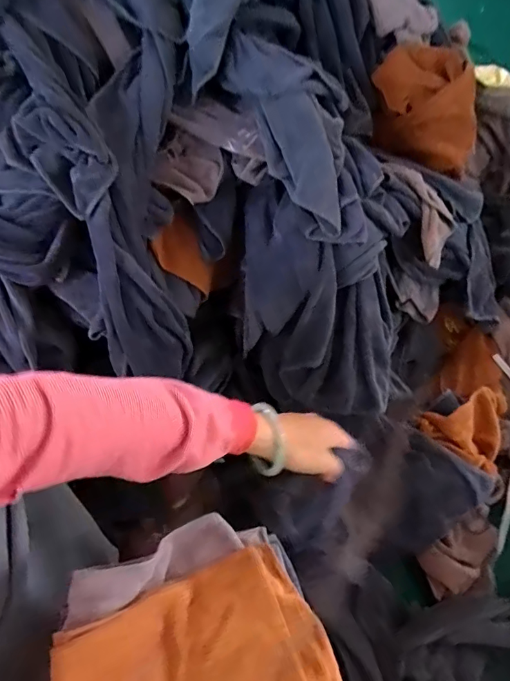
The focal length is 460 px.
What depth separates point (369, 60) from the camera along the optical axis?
0.65 metres

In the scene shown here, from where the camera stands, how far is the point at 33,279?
0.49 m

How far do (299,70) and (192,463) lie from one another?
45.7 cm

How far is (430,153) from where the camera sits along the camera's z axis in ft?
2.21

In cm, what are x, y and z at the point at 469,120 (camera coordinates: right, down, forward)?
(29.6, -30.3, 63.5)

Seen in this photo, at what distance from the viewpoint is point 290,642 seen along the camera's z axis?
0.33 meters

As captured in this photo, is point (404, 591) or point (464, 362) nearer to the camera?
point (404, 591)

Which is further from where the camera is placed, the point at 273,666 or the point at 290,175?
the point at 290,175

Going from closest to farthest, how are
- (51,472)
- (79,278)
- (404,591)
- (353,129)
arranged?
(51,472) < (79,278) < (404,591) < (353,129)

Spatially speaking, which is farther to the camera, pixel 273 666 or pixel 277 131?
pixel 277 131

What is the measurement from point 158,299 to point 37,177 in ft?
0.57

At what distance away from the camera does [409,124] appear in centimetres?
65.2

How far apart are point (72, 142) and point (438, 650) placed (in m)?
0.70

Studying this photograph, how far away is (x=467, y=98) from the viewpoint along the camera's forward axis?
62.3 cm

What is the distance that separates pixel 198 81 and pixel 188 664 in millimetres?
561

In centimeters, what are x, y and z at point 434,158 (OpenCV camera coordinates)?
(26.4, -26.8, 67.8)

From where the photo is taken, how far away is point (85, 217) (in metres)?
0.47

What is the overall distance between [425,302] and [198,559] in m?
0.47

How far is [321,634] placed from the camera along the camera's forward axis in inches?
13.79

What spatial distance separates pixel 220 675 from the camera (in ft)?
1.03

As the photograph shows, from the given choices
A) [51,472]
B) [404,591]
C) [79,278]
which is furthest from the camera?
[404,591]

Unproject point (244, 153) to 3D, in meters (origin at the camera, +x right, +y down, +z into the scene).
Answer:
(-0.013, -0.228, 0.562)

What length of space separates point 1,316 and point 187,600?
1.144ft
